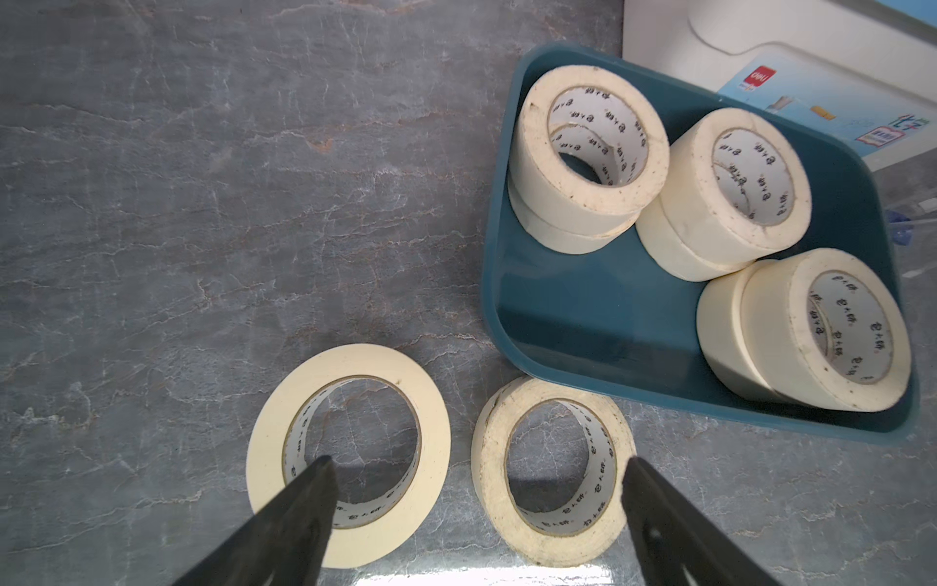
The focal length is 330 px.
which way does the dark teal storage box near (590, 320) need to move to get to the art tape roll near (372, 526)? left or right?
left
The art tape roll near (372, 526) stays where it is. Does the dark teal storage box near (590, 320) need to move up or down in the image to get there?
down
Moving forward 2.5 cm, would the gripper's fingertips go farther than the art tape roll near (372, 526)?
no
Would advancing the gripper 25 cm along its pointing direction carry the fingertips beyond the point level with the dark teal storage box near (590, 320)?
yes
